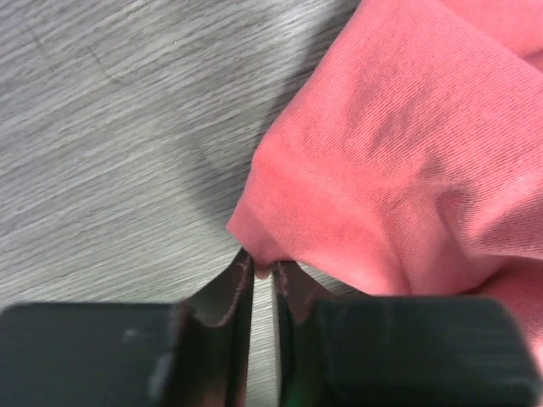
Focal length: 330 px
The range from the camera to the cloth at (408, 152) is 0.11 metres.
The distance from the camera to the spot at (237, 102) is 0.11 metres.
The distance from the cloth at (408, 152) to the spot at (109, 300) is 0.15 metres.
